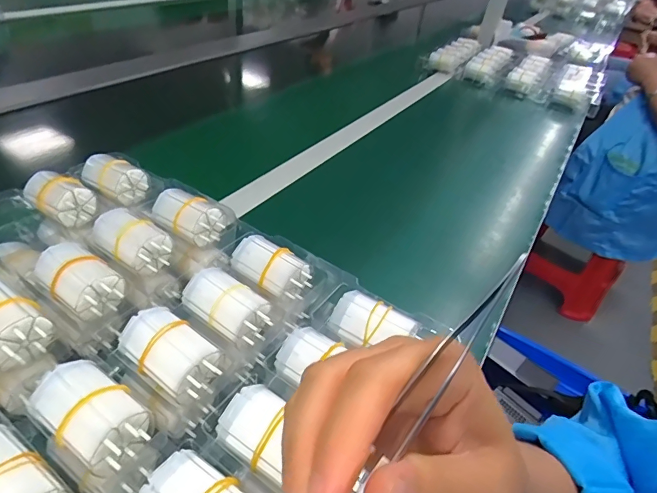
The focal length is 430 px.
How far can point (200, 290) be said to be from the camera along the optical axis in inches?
11.89

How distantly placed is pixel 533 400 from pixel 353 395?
2.028 feet

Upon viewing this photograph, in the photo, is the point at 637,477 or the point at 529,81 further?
the point at 529,81

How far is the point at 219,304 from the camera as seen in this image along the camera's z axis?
0.963 ft

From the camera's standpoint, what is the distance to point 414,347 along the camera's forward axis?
0.152 metres

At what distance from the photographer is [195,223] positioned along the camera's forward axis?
0.355 m

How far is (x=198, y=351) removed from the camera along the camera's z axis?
26.2cm

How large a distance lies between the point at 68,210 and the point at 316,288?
0.225m

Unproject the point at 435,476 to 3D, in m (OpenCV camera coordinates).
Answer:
(0.033, 0.070, 0.132)

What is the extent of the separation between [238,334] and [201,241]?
4.33 inches

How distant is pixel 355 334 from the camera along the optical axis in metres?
0.295

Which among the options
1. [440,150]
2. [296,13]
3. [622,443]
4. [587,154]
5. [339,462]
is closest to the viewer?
[339,462]

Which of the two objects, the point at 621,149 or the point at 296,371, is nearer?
the point at 296,371

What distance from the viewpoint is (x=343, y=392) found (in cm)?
13.7

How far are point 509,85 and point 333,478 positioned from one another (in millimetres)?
1037

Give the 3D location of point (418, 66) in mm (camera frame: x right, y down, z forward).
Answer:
(213, -430, 1021)

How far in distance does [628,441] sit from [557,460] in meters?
0.060

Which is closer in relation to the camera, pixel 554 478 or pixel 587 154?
pixel 554 478

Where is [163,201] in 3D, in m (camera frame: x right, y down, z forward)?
(-0.145, -0.039, 0.372)

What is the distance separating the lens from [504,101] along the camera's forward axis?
3.161ft

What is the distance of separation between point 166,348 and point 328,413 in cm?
15.7

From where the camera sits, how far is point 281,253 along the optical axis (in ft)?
1.080

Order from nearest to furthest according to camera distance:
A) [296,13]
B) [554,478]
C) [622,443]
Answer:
1. [554,478]
2. [622,443]
3. [296,13]
